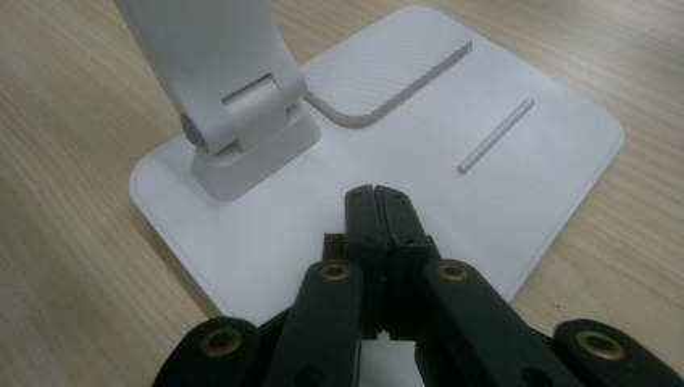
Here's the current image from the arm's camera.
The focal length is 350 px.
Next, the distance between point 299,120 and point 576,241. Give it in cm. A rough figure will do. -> 11
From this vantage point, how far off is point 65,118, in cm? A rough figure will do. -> 16
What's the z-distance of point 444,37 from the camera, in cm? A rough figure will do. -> 17
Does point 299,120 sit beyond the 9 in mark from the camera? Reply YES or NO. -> NO
